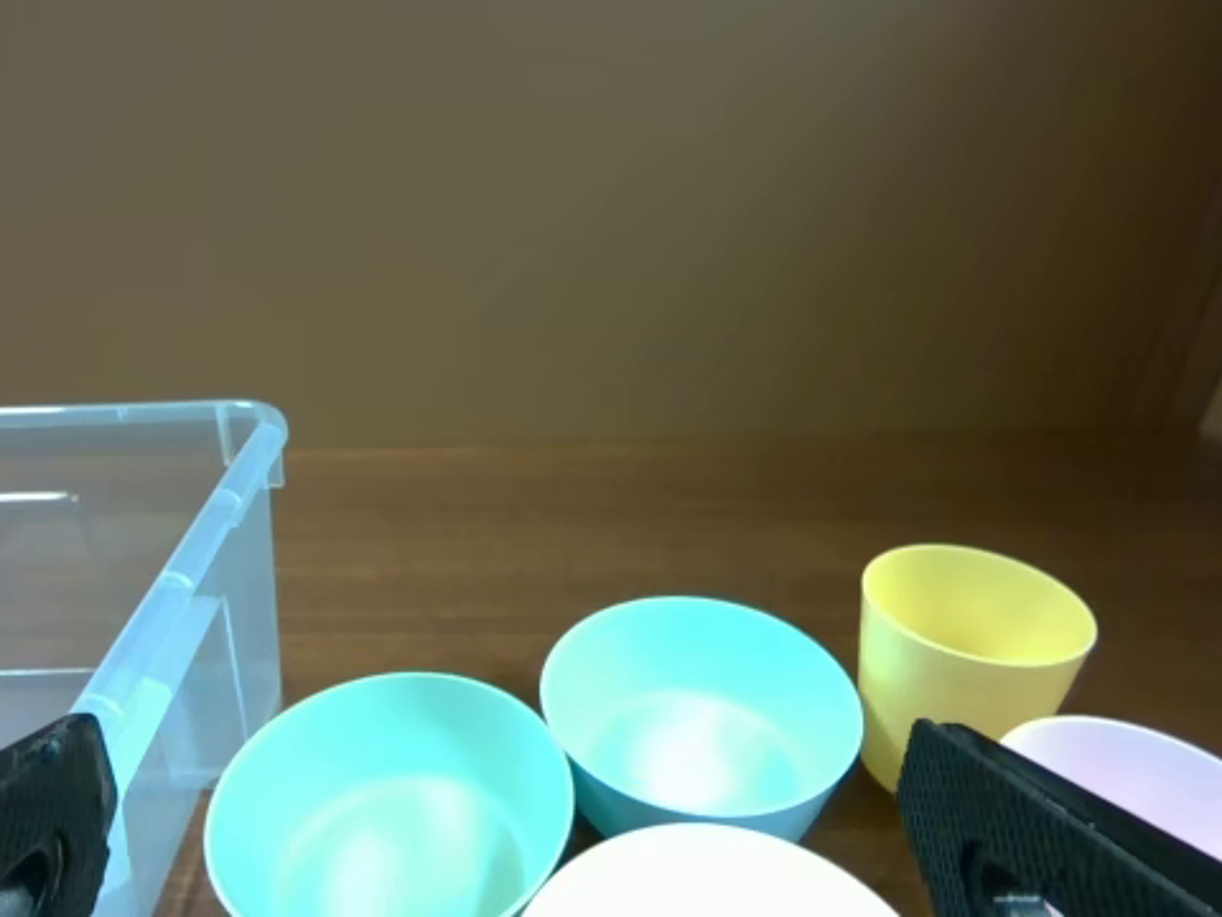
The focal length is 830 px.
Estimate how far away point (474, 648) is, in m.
0.413
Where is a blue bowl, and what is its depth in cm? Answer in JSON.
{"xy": [701, 704], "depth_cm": 36.8}
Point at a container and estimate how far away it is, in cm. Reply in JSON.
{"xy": [1, 561], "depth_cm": 36.4}
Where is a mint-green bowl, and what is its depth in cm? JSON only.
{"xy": [390, 811], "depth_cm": 31.7}
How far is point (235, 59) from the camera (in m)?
0.518
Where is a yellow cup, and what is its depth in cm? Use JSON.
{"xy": [978, 627], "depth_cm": 33.8}
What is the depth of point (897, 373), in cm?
63.7
